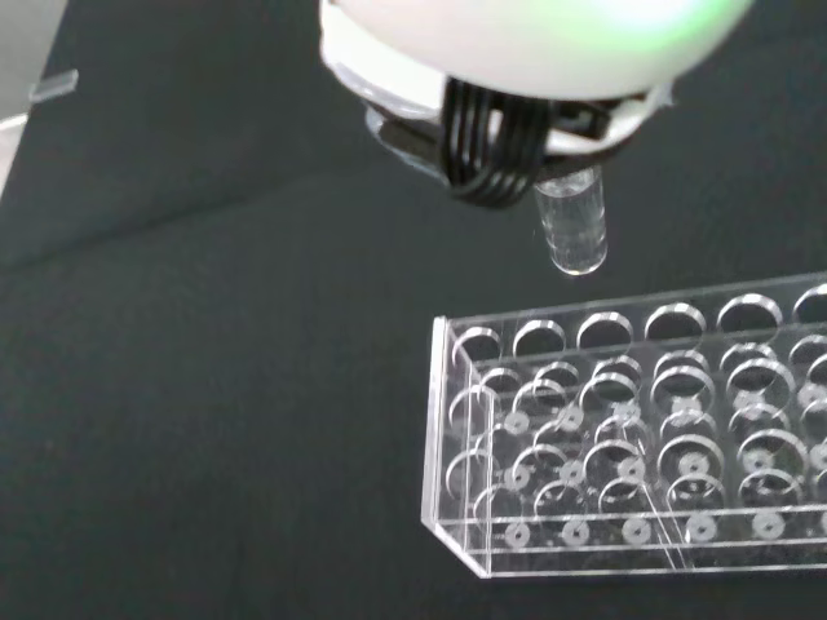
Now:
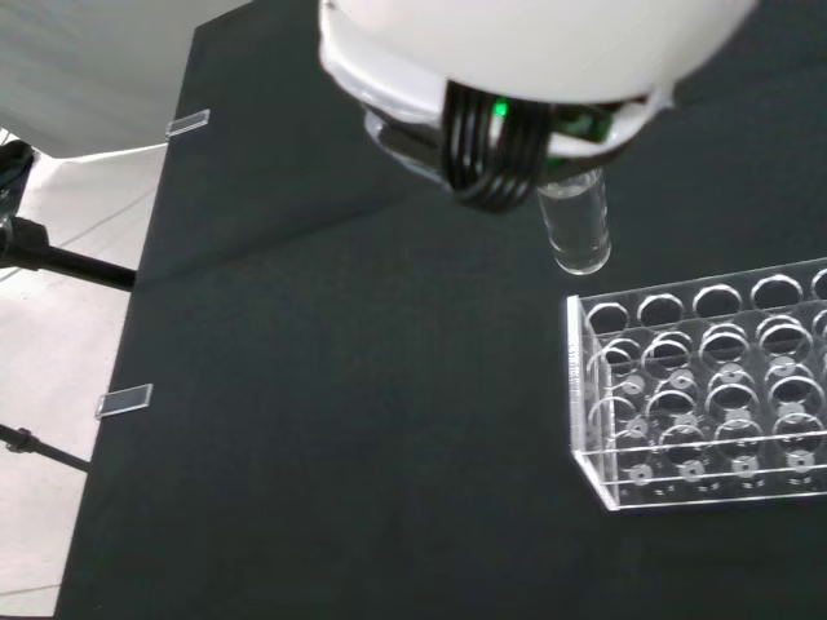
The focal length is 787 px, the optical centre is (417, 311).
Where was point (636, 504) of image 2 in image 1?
[511, 572]
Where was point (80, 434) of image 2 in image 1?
out of view
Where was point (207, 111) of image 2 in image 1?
[75, 73]
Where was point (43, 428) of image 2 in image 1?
out of view
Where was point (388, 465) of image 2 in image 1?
[233, 507]
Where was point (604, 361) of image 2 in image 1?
[483, 393]
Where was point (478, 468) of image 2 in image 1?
[336, 514]
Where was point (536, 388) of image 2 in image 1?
[410, 419]
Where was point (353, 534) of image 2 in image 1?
[185, 590]
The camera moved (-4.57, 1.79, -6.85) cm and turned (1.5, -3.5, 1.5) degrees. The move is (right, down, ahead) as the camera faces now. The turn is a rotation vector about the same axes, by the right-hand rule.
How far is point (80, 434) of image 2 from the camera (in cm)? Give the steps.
In image 1: out of view, so can't triangulate
Estimated depth ≈ 160.9 cm
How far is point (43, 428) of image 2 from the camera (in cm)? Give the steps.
In image 1: out of view, so can't triangulate
Estimated depth ≈ 166.6 cm
